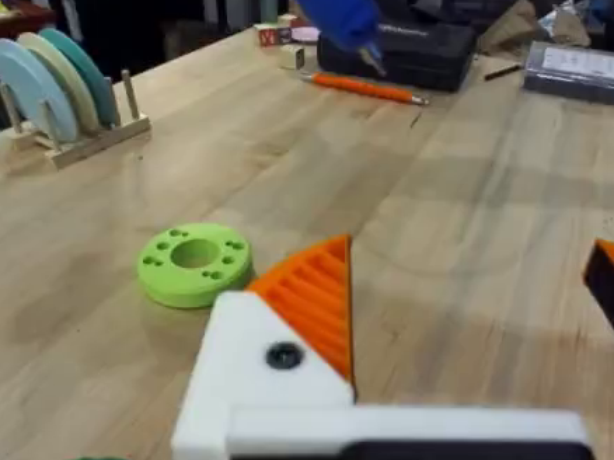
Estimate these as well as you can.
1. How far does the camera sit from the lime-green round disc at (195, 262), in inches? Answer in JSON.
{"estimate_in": 16.7}
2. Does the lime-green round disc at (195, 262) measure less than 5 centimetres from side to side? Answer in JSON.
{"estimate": false}
